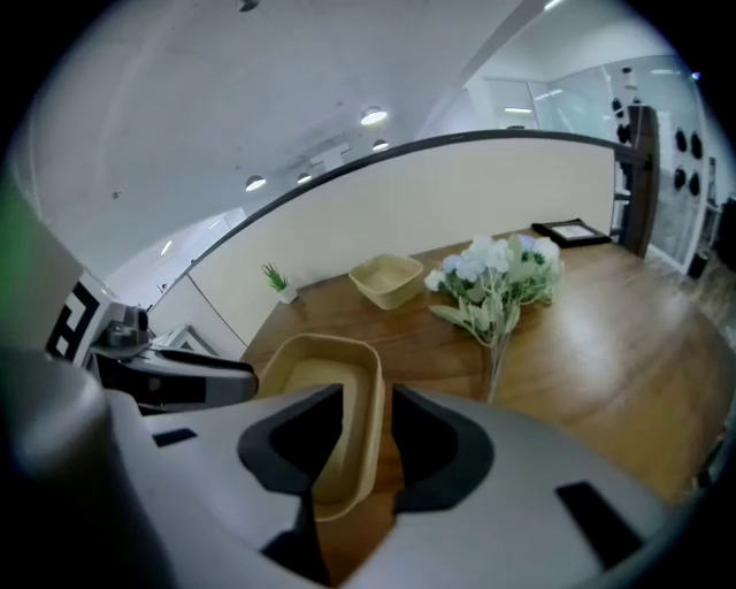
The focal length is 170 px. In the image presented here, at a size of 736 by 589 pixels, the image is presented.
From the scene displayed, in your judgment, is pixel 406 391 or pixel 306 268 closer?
pixel 406 391

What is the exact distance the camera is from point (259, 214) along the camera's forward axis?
439 millimetres

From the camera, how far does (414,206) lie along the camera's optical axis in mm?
395

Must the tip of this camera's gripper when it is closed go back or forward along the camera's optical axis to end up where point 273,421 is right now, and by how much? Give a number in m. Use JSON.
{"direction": "back", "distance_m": 0.054}

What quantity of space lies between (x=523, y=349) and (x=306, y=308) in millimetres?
437

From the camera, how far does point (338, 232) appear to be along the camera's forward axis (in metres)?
0.453

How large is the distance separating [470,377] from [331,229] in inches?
17.73

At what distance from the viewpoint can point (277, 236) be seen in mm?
472

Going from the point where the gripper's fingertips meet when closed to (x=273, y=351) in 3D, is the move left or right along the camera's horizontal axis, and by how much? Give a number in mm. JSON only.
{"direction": "left", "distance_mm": 197}

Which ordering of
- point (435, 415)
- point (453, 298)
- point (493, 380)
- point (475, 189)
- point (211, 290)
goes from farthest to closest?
1. point (211, 290)
2. point (475, 189)
3. point (453, 298)
4. point (493, 380)
5. point (435, 415)

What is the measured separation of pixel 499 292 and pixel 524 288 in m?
0.032

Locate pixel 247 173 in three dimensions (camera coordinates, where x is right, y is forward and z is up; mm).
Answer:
(-3234, 3457, 3342)

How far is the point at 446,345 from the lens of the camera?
0.703 ft

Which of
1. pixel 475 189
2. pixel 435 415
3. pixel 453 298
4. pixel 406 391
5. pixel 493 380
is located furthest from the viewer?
pixel 475 189

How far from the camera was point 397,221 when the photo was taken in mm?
421

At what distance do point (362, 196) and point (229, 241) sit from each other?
482mm

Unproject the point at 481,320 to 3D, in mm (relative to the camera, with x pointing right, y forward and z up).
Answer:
(138, 193, -27)

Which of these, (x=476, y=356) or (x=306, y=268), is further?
(x=306, y=268)

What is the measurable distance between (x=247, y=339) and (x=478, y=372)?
0.998 m

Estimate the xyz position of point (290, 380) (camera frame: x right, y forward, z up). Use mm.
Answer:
(-83, 164, -86)

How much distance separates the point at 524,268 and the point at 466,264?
0.249 feet

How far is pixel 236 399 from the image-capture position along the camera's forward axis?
0.100m

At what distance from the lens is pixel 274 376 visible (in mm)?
156

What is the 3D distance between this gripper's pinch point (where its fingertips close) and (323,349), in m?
0.098

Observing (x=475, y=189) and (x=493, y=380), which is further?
(x=475, y=189)

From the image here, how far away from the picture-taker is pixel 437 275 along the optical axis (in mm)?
285

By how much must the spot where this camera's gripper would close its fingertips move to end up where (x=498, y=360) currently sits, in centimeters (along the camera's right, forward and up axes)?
(14.2, 4.5, -1.2)
